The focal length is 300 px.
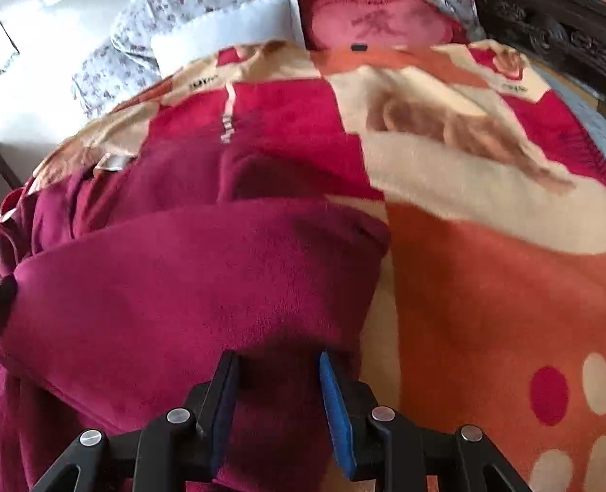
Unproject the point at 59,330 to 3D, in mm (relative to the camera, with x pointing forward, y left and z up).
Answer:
(123, 140, -44)

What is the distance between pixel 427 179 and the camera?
0.18 metres

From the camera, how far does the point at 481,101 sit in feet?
0.95

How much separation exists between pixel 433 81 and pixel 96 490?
42.8cm

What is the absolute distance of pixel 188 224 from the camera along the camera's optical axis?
0.454 ft

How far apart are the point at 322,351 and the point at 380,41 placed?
0.69 m

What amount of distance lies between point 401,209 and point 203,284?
121 mm

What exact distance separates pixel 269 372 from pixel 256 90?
350 mm

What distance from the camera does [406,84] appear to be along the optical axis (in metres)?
0.31

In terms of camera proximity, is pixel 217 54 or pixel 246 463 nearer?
pixel 246 463

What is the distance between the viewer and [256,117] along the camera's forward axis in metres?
0.32

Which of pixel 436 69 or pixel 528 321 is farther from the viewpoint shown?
pixel 436 69

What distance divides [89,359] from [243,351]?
0.09 m

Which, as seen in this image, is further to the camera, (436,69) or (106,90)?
(106,90)

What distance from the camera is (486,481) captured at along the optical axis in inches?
1.81

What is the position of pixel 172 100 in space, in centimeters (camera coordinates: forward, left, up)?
(39.2, 19.5, 23.6)

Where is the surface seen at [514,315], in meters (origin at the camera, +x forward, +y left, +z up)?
(0.134, -0.121, -0.034)

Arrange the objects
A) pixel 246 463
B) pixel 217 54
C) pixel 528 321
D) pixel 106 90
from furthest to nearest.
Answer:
pixel 106 90
pixel 217 54
pixel 528 321
pixel 246 463

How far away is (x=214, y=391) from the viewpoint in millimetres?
79

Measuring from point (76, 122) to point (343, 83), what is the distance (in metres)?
1.01

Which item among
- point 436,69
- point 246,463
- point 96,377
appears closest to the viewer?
point 246,463

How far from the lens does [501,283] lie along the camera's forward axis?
0.14 meters

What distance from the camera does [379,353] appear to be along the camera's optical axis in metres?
0.14
